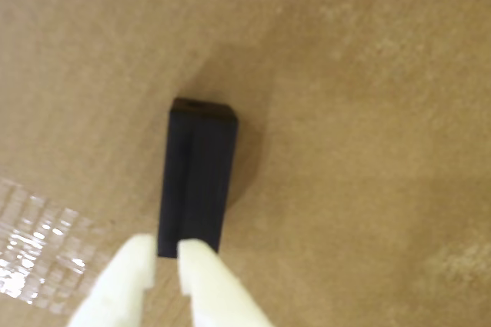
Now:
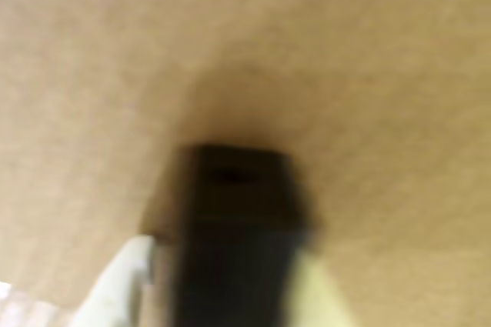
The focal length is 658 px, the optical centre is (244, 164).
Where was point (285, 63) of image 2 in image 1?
[214, 50]
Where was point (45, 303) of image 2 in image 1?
[69, 211]
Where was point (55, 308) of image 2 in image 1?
[75, 216]
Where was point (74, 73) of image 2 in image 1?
[100, 55]
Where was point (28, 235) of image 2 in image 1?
[64, 158]
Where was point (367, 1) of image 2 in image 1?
[255, 17]
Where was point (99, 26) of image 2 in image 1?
[115, 28]
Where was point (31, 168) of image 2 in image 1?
[70, 112]
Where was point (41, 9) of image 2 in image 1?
[85, 19]
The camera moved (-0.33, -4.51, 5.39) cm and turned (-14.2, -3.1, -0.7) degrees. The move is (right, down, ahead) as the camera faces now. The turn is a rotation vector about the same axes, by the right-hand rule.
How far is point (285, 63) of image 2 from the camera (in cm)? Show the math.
In image 1: (214, 50)
Lens distortion: small
Without the rotation = (214, 50) rotated by (14.2, 3.1, 0.7) degrees = (251, -129)
Parallax in y = -129 - 63 = -192 px
Pixels from centre = -129 - 164 = -293 px
Depth = (focal length * move down - pixels from centre * move ahead) / parallax = (658 * (-4.51) - (-293) * 5.39) / (-192) = (-2967.58 - (-1579.27)) / (-192) = -1388.31 / (-192) = 7.2 cm
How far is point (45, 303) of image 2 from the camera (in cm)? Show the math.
In image 1: (69, 211)
Lens distortion: small
Without the rotation = (69, 211) rotated by (14.2, 3.1, 0.7) degrees = (105, 45)
Parallax in y = 45 - 303 = -258 px
Pixels from centre = 45 - 164 = -119 px
Depth = (focal length * move down - pixels from centre * move ahead) / parallax = (658 * (-4.51) - (-119) * 5.39) / (-258) = (-2967.58 - (-641.41)) / (-258) = -2326.17 / (-258) = 9.0 cm
